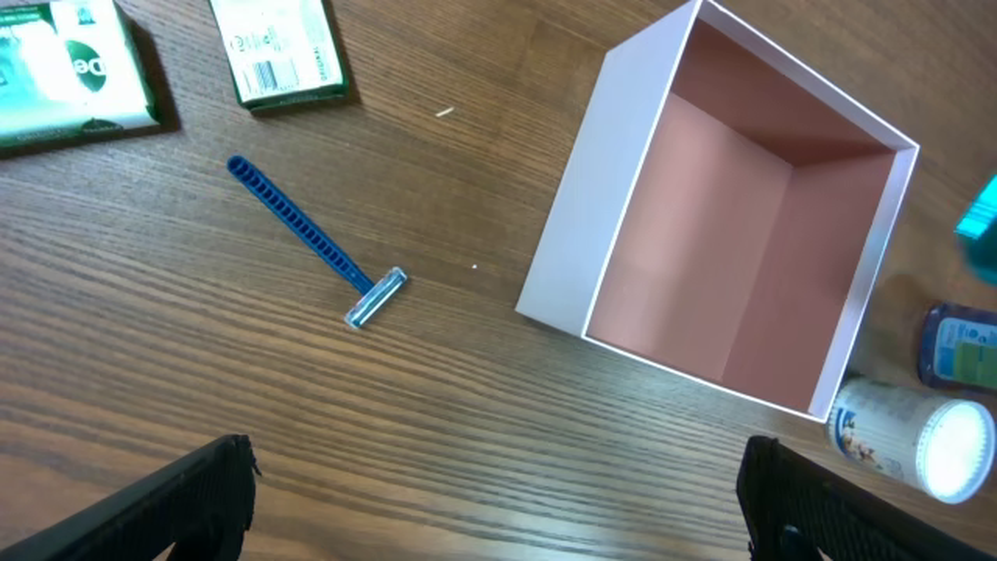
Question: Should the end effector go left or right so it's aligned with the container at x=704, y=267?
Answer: Right.

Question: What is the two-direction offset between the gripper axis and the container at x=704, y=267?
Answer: 157mm right, 88mm down.

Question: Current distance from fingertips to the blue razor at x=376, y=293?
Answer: 217mm.

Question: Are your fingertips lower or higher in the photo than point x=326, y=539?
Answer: Higher.

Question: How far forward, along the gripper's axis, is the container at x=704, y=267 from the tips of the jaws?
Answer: 282mm.

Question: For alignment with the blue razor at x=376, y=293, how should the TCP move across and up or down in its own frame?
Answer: 72mm left, 65mm down.

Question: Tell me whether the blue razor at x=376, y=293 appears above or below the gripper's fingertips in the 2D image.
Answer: Above.

